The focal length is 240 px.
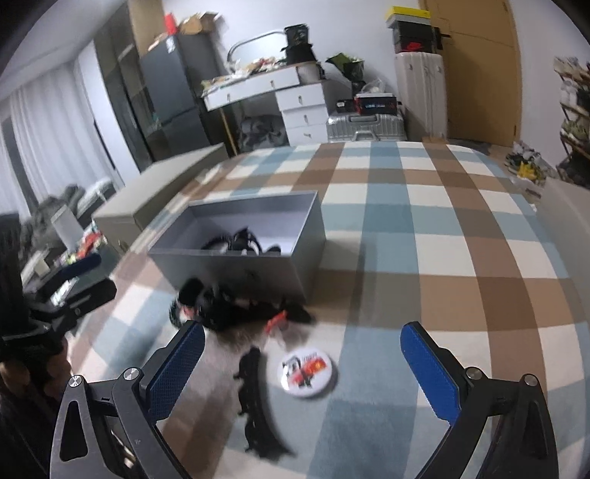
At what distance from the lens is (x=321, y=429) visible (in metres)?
0.122

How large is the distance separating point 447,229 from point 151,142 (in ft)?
9.094

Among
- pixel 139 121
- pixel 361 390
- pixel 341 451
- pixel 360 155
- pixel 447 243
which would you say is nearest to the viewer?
pixel 341 451

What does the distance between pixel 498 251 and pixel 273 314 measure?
0.258 m

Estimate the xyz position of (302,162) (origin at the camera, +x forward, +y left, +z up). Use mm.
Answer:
(494, -15, 169)

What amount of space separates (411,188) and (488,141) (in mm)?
2072

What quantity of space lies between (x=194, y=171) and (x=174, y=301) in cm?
42.8

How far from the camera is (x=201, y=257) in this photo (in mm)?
205

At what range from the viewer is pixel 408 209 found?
0.942 ft

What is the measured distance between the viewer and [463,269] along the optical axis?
0.193 metres

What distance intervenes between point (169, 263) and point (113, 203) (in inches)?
22.88

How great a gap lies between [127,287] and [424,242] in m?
0.420

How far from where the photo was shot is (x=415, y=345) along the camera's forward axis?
8.6 centimetres

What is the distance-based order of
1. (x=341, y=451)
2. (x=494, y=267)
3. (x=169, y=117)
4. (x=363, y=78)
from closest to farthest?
(x=341, y=451), (x=494, y=267), (x=363, y=78), (x=169, y=117)

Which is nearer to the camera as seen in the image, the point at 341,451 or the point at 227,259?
the point at 341,451

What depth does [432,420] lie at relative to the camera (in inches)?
4.07

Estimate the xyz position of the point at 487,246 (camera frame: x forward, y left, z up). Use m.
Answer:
(0.204, -0.221, -0.004)

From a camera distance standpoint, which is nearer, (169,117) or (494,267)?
(494,267)

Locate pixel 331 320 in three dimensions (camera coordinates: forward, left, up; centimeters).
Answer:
(19.2, -3.1, -7.0)

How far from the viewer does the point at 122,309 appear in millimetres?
261

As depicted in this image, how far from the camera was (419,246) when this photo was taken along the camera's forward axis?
23.3cm

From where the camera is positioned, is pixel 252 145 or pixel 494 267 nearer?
pixel 494 267

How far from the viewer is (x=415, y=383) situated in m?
0.130
